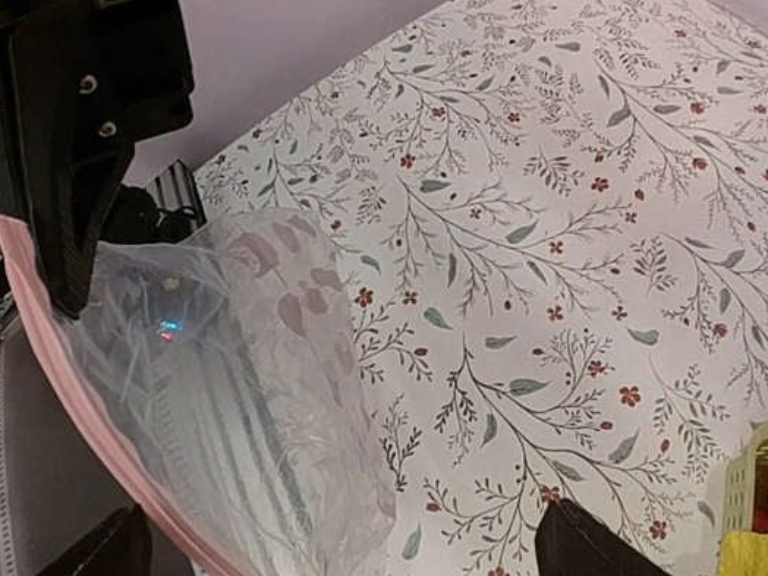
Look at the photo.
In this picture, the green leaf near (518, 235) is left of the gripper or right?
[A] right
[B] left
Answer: A
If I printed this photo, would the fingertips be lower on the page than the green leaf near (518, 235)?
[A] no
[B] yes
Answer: B
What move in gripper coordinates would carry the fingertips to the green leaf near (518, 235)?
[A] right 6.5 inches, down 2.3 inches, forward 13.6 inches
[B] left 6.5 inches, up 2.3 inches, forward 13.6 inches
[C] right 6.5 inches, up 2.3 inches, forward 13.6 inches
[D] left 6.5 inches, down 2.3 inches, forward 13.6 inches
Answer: A
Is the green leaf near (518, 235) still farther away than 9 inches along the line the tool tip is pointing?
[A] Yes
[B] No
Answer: A
